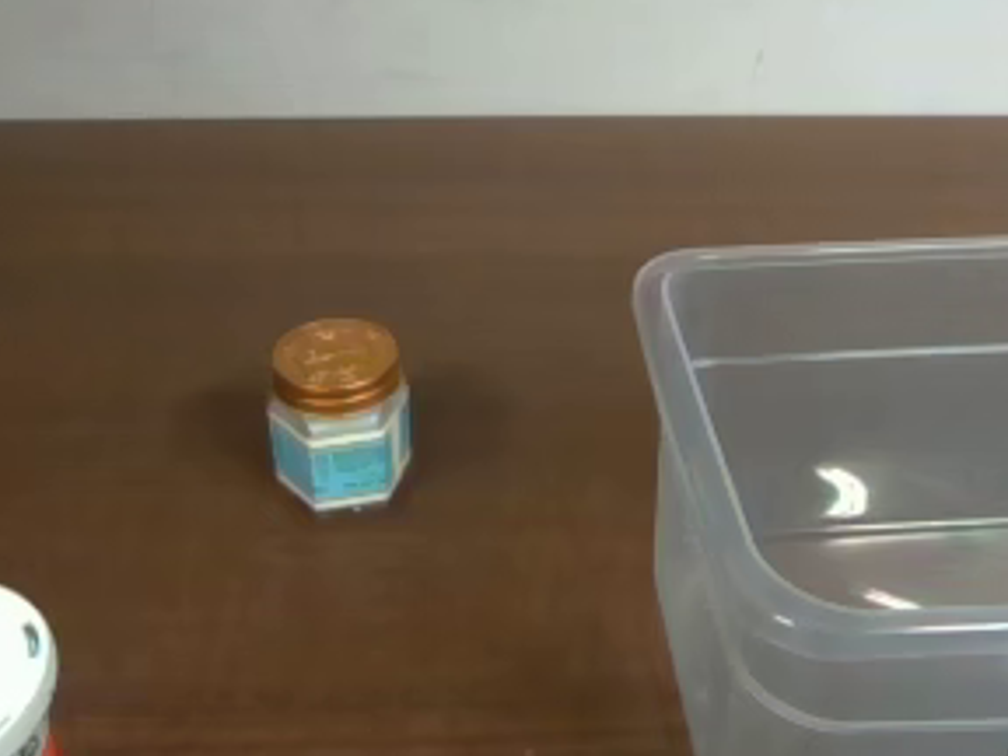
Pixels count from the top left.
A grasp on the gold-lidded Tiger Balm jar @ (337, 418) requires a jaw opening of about 4cm.
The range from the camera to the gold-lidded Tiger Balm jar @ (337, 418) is 34cm.
